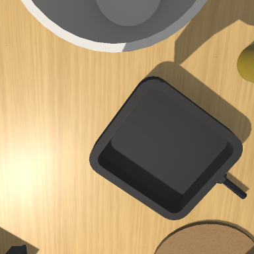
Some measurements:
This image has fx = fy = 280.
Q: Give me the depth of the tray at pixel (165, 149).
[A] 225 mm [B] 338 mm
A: A
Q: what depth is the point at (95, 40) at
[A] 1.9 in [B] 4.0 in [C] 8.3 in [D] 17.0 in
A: B
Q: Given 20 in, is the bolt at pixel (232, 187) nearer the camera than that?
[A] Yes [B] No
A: A
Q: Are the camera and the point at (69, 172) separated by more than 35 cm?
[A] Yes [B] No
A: B
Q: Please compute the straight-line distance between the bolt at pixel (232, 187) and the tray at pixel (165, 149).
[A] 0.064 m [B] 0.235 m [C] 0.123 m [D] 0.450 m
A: A
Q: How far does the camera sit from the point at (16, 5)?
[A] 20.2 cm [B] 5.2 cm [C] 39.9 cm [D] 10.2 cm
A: A
